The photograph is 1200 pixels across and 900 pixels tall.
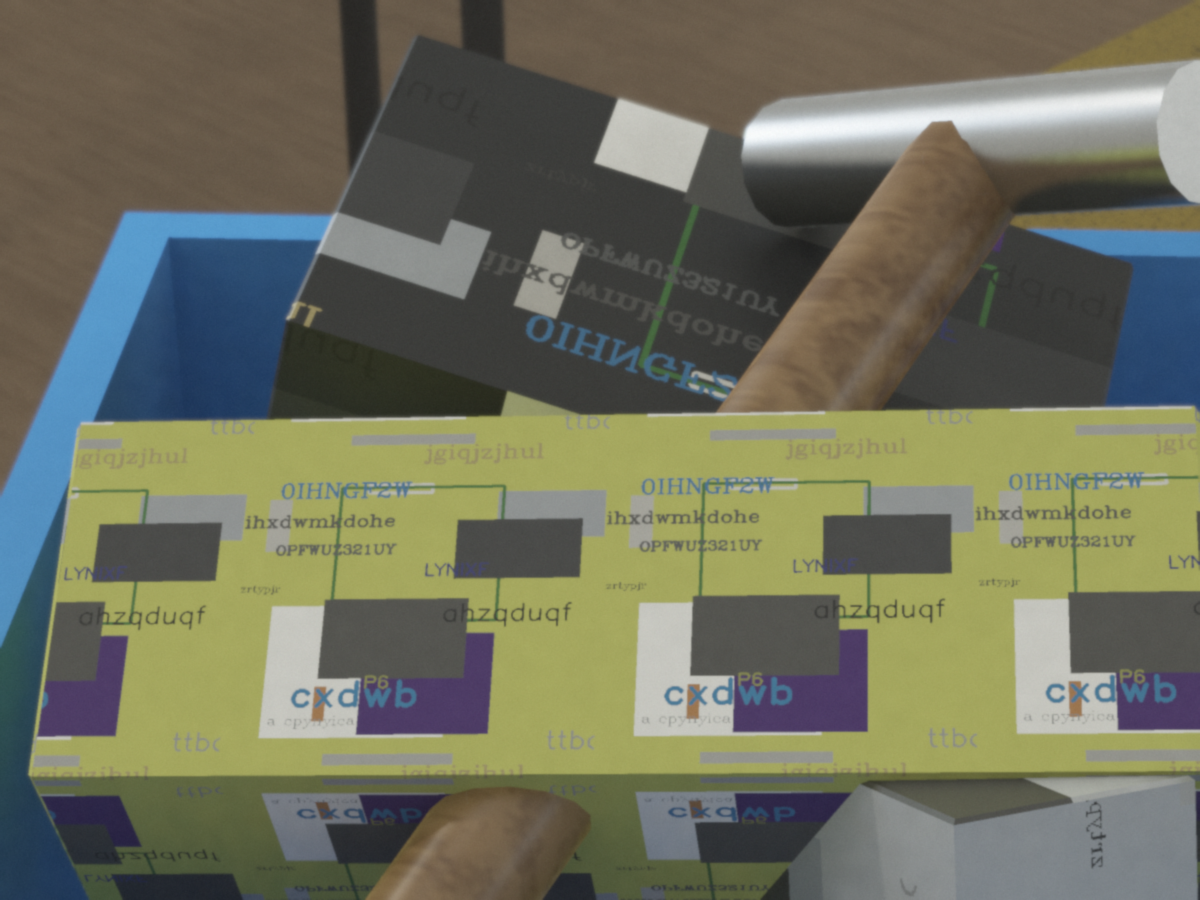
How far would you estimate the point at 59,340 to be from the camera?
8.858 ft

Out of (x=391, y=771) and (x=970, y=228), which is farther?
(x=970, y=228)

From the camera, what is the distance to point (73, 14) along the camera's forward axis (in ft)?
10.614

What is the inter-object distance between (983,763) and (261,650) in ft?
0.420

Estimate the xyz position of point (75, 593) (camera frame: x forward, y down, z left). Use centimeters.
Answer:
(65.4, 2.6, 9.4)

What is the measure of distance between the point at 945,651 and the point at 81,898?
230 millimetres

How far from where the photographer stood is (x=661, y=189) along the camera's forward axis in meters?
0.764

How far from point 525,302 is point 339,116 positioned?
7.627 ft

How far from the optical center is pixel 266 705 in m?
0.638

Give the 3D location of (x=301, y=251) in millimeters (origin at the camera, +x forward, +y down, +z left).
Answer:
(851, -46, 69)

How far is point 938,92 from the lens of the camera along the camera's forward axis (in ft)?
2.360

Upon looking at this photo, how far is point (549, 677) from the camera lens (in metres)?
0.636

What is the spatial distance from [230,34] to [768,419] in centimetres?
257.8

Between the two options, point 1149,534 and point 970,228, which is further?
point 970,228

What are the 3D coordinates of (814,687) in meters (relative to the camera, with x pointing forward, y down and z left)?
(0.630, 0.041, -0.037)

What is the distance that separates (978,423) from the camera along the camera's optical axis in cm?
65.6

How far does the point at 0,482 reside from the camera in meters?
2.520

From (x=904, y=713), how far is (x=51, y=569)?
7.89 inches

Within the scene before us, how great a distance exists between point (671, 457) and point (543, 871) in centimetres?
8.0

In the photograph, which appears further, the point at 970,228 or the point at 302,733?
the point at 970,228

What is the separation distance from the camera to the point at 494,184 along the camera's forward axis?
754 mm
